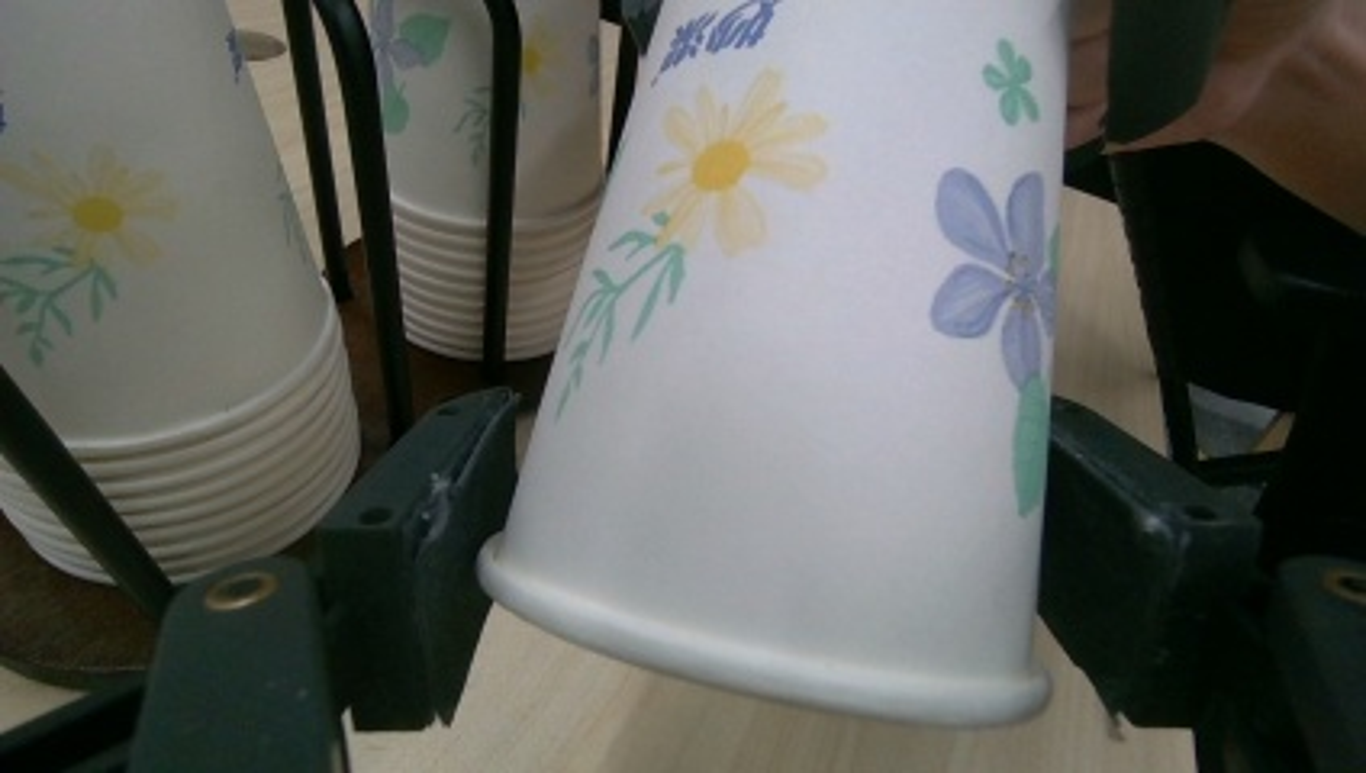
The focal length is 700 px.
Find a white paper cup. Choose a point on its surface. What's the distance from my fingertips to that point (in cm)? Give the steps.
Where the fingertips would meet: at (743, 433), depth ~ 11.4 cm
White paper cup: at (771, 539), depth ~ 5.4 cm
Ahead = object depth - fingertip depth = 5.4 - 11.4 = -6.0 cm
Right of the fingertips ~ -0.3 cm
Down from the fingertips ~ 0.4 cm
Total distance = sqrt(ahead**2 + right**2 + down**2) = sqrt((-6.0)**2 + (-0.3)**2 + 0.4**2) = 6.0 cm
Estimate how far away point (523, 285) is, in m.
0.208
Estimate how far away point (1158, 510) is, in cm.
6.3
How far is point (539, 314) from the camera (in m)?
0.220
